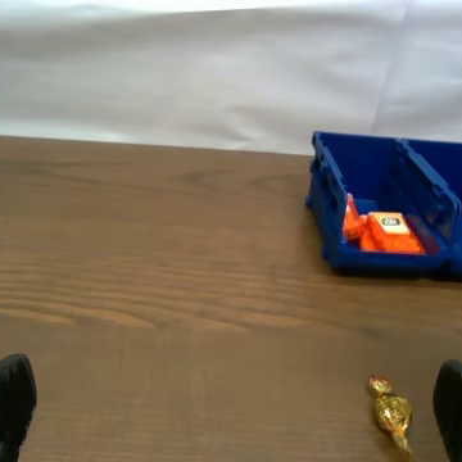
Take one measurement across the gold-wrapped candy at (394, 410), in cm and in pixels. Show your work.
Physical size ≈ 2.5 cm
Edges: (378, 425), (406, 400)
Apparent size = √((406 - 378)² + (425 - 400)²) = 38 px
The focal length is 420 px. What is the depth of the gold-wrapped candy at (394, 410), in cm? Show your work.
Distance = focal length · physical size / apparent size = 420 · 2.5 / 38 = 27.6 cm
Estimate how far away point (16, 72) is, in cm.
54.1
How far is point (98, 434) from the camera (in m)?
0.249
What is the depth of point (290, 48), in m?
0.520
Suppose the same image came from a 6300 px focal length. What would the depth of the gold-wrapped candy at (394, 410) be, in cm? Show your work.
Distance = focal length · physical size / apparent size = 6300 · 2.5 / 38 = 414.5 cm
